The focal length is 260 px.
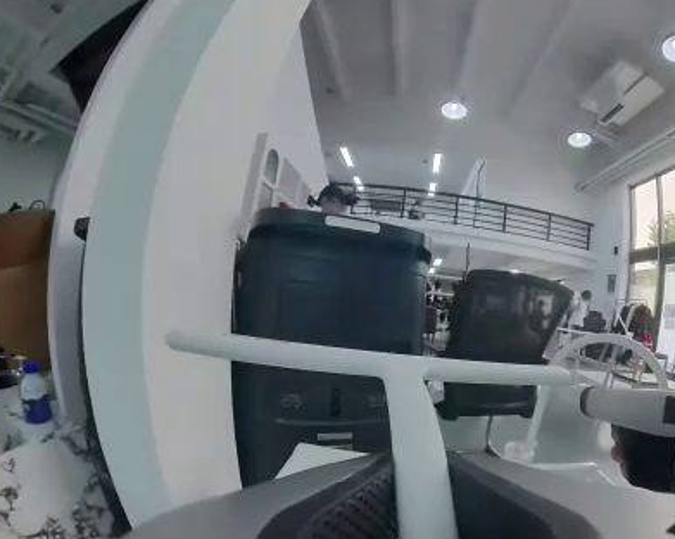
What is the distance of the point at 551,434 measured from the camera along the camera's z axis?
1.372 meters

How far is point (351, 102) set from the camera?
226.43 inches

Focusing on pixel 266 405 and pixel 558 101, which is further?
pixel 558 101

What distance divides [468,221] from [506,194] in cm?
113.4

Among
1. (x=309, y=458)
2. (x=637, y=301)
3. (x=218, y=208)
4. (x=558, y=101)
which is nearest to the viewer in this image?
(x=309, y=458)

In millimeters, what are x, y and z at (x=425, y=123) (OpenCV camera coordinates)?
(1774, -3360, 5445)

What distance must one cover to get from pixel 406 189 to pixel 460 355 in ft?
18.677

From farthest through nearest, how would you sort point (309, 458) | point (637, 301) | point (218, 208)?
point (637, 301) → point (218, 208) → point (309, 458)

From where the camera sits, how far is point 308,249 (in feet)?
2.248

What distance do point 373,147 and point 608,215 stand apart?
5.690 meters

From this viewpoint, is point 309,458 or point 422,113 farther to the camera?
point 422,113

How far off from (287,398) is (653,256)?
20.804 feet

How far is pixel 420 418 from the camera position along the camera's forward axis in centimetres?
9.1

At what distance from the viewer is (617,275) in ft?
11.301

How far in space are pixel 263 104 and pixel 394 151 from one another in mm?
5981

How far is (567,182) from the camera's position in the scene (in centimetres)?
458.9

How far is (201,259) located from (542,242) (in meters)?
6.371

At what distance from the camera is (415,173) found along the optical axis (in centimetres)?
600.0

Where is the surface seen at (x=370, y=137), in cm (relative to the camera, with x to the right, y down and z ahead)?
(63.2, -309.3, 597.0)

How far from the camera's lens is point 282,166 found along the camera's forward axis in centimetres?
219.3

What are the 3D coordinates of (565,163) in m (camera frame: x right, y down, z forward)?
(5.034, -2.825, 4.544)

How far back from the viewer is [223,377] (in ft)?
1.902

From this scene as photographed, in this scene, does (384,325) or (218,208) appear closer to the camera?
(218,208)
